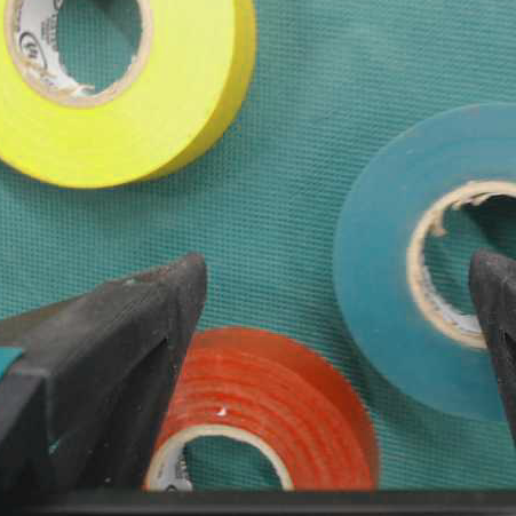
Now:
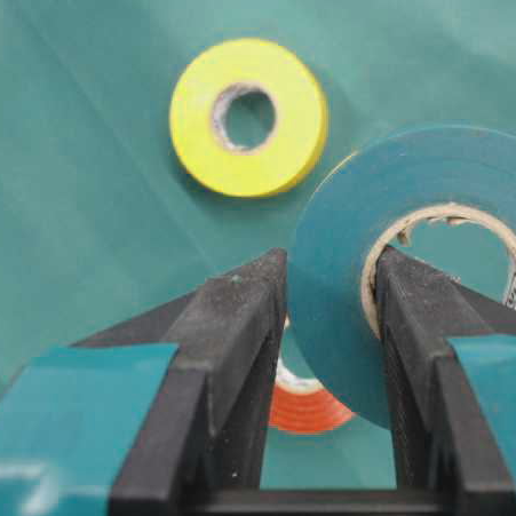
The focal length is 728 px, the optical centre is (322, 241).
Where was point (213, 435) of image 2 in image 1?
on the gripper
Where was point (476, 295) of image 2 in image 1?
on the gripper
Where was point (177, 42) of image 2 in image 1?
out of view
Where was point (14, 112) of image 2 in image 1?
out of view
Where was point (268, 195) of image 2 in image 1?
[144, 181]
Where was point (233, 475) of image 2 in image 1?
on the gripper
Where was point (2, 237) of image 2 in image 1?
out of view
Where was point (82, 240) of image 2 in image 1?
out of view
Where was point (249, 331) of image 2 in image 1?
on the gripper
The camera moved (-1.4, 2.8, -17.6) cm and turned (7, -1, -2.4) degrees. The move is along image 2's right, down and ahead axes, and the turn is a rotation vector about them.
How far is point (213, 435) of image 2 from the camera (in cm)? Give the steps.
Same point in image 1: it moves with the camera, so can't triangulate
Estimated depth ≈ 9.4 cm
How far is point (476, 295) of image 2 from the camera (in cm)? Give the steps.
Same point in image 1: it moves with the camera, so can't triangulate
Estimated depth ≈ 12.8 cm
